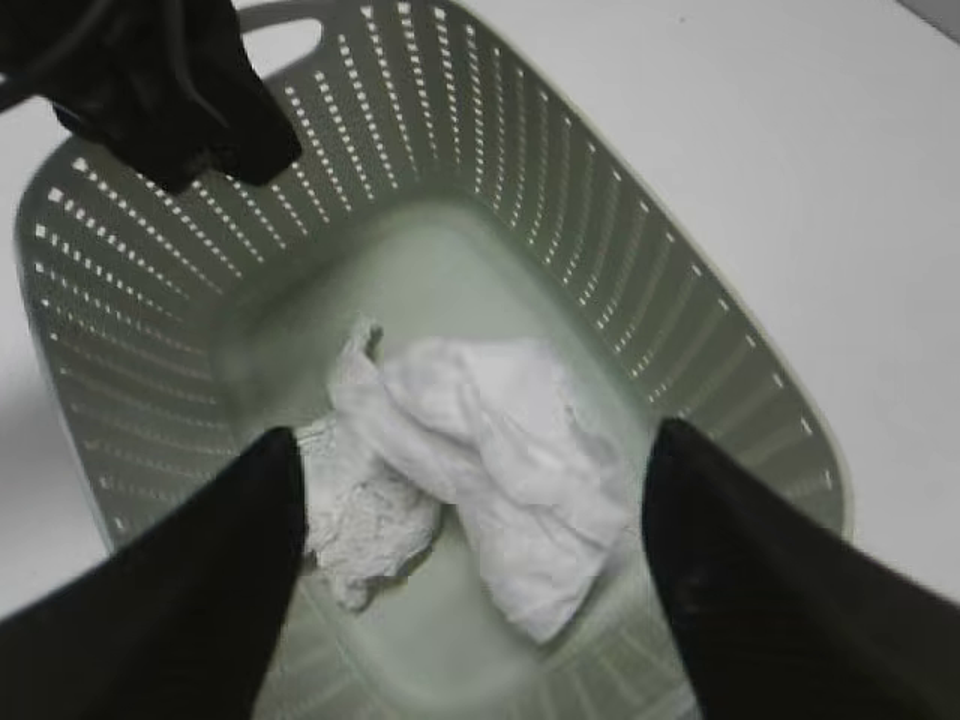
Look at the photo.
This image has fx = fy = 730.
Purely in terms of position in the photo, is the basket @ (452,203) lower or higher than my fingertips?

higher

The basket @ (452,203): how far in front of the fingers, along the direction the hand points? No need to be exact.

23 centimeters

